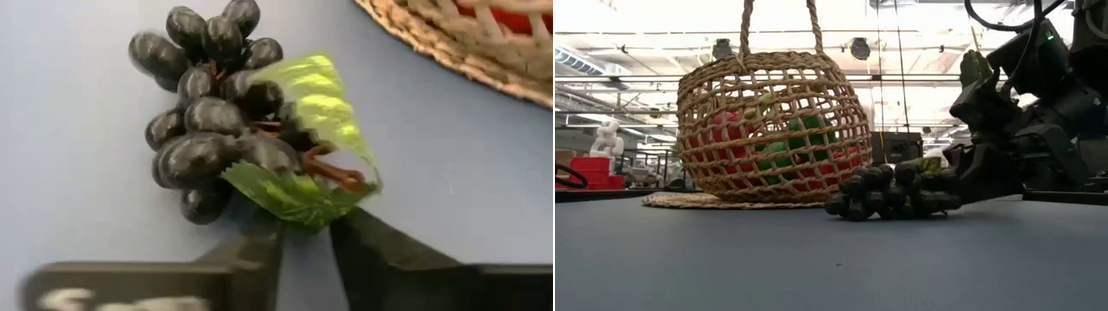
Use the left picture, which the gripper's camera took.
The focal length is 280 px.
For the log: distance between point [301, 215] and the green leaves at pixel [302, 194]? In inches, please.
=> 0.3
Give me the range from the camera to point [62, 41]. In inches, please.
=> 7.4
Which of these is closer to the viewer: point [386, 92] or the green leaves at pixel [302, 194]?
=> green leaves at pixel [302, 194]
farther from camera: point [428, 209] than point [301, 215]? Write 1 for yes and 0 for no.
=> 1
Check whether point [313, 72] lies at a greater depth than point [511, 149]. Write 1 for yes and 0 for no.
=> 0
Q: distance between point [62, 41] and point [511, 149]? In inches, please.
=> 11.0
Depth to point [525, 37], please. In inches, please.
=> 5.3
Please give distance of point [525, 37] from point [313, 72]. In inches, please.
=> 4.7
